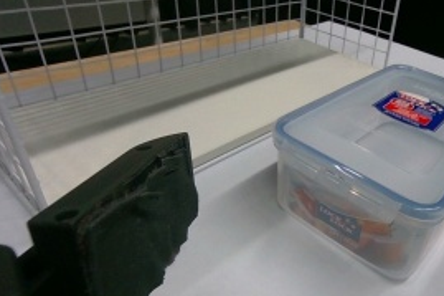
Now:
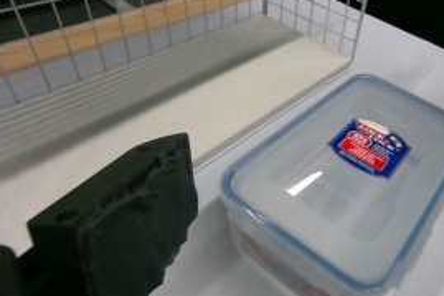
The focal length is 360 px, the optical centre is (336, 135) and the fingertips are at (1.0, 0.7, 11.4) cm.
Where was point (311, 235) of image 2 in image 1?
[364, 166]
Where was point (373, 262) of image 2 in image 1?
[428, 189]
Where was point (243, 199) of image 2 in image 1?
[296, 138]
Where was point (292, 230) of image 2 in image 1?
[345, 162]
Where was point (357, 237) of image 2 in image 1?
[409, 171]
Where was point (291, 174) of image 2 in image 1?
[339, 124]
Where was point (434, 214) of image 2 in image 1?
out of view
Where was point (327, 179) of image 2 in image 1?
[374, 128]
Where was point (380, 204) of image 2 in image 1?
[428, 148]
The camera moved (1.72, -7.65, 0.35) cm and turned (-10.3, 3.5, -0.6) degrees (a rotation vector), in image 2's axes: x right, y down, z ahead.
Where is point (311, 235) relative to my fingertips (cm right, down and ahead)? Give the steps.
Same point in image 1: (364, 166)
Lens distortion: small
Without the rotation = (364, 166) rotated by (10.3, -3.5, 0.6) degrees = (342, 101)
Parallax in y = 101 - 235 = -134 px
Pixels from centre = 101 - 135 = -34 px
Depth = (focal length · move down - pixels from centre · move ahead) / parallax = (360 · (-7.65) - (-34) · 0.35) / (-134) = (-2754 - (-11.9)) / (-134) = -2742.1 / (-134) = 20.5 cm
Right of the camera = (x - centre x) · depth / focal length = (311 - 336) · 20.5 / 360 = -1.4 cm
Down from the camera = (y - centre y) · depth / focal length = (235 - 135) · 20.5 / 360 = 5.7 cm
From the fingertips = (right, down, depth) - fingertips = (-1.4, 5.7, 20.5) - (1.0, 0.7, 11.4) = (-2.4, 5.0, 9.1) cm
Would closing now pinch that exact spot? no
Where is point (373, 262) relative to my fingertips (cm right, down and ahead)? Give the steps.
Same point in image 1: (428, 189)
Lens distortion: small
Without the rotation = (428, 189) rotated by (10.3, -3.5, 0.6) degrees = (404, 124)
Parallax in y = 124 - 262 = -138 px
Pixels from centre = 124 - 135 = -11 px
Depth = (focal length · move down - pixels from centre · move ahead) / parallax = (360 · (-7.65) - (-11) · 0.35) / (-138) = (-2754 - (-3.85)) / (-138) = -2750.15 / (-138) = 19.9 cm
Right of the camera = (x - centre x) · depth / focal length = (373 - 336) · 19.9 / 360 = 2.0 cm
Down from the camera = (y - centre y) · depth / focal length = (262 - 135) · 19.9 / 360 = 7.0 cm
From the fingertips = (right, down, depth) - fingertips = (2.0, 7.0, 19.9) - (1.0, 0.7, 11.4) = (1.0, 6.3, 8.5) cm
Would closing now pinch that exact spot? no
